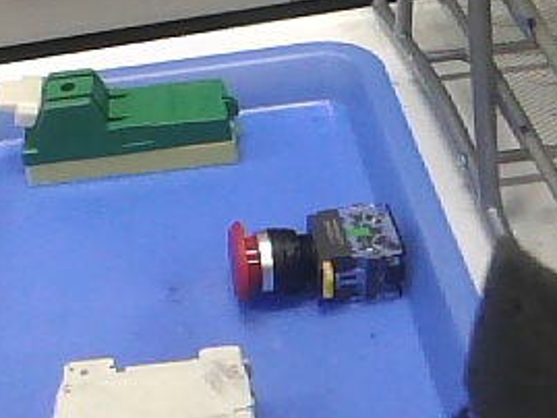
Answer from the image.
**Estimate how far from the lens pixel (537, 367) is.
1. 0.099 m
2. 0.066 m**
1

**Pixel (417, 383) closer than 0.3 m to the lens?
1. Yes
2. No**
2

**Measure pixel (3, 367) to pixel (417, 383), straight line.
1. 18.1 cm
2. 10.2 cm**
1

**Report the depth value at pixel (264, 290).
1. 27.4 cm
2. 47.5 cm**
2

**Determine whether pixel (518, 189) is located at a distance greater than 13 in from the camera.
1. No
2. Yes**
2

